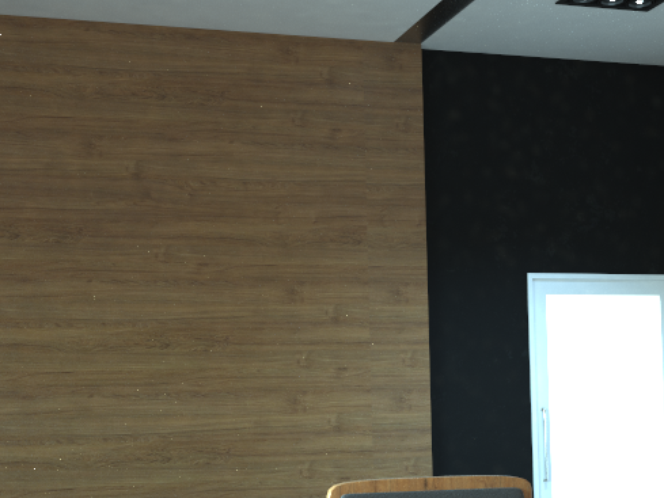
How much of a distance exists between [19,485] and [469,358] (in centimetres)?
310

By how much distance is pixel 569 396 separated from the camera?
27.7ft

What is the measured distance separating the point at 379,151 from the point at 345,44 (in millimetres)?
751

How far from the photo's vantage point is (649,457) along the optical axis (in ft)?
28.1

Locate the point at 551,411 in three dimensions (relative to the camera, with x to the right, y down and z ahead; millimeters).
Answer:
(1544, 1144, 8400)

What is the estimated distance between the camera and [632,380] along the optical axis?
339 inches

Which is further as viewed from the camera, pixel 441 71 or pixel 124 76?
pixel 441 71

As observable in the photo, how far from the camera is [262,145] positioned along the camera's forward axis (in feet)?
25.9

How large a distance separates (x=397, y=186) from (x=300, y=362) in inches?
54.0

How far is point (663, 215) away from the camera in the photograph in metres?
8.84

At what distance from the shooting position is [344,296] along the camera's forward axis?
7931mm

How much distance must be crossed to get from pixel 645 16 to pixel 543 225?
1.57m

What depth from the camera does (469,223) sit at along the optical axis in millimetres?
8375

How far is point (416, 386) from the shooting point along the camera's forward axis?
7998 mm

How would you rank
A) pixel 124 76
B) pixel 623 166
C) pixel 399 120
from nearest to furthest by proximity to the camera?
pixel 124 76 < pixel 399 120 < pixel 623 166

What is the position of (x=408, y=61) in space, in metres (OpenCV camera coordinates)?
(0.52, -1.27, 8.29)

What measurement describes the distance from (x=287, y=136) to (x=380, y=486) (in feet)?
19.4

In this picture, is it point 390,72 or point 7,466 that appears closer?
point 7,466

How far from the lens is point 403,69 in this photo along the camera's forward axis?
8265 millimetres

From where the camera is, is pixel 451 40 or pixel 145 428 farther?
pixel 451 40

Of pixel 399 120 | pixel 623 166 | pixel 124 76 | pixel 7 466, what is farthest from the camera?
pixel 623 166

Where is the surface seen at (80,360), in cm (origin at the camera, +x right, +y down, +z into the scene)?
(-155, 69, 737)

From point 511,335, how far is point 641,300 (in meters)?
1.09
